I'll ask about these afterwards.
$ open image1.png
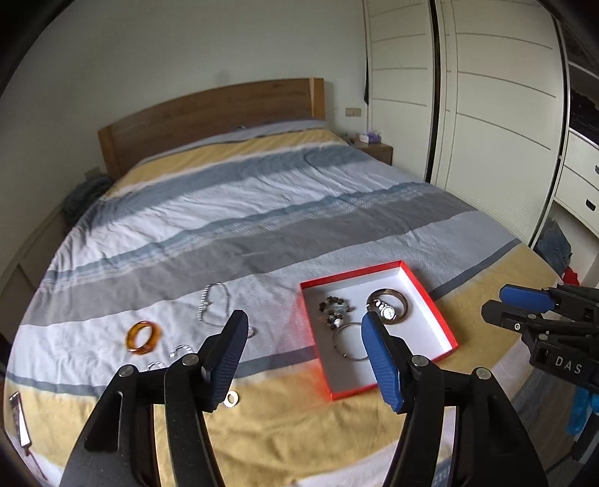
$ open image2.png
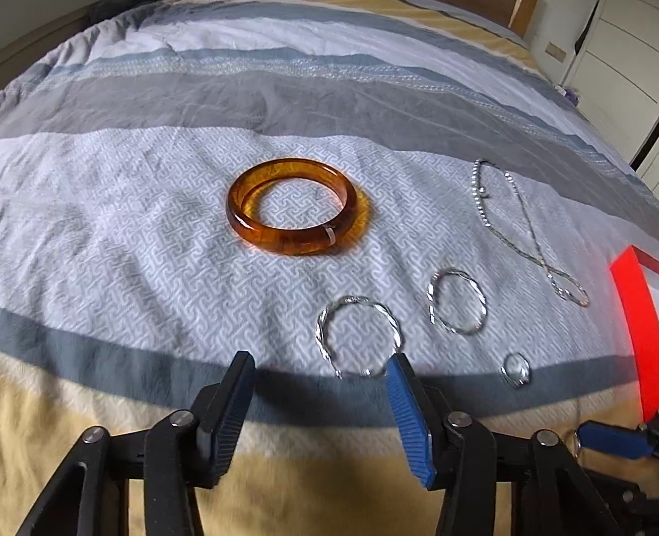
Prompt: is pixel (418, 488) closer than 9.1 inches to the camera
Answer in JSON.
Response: {"estimate": true}

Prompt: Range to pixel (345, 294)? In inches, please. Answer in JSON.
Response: {"estimate_in": 5.9}

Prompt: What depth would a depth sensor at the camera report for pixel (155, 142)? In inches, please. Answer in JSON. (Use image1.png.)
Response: {"estimate_in": 51.7}

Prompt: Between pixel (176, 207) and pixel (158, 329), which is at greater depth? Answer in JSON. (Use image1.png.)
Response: {"estimate": "pixel (176, 207)"}

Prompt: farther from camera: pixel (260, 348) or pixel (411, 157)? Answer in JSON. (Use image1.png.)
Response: {"estimate": "pixel (411, 157)"}

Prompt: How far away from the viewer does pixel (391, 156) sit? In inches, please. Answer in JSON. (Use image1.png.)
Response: {"estimate_in": 70.0}

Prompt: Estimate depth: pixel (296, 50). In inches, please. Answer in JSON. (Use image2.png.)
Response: {"estimate_in": 14.8}

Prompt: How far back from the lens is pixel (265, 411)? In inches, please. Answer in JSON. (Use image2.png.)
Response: {"estimate_in": 4.5}

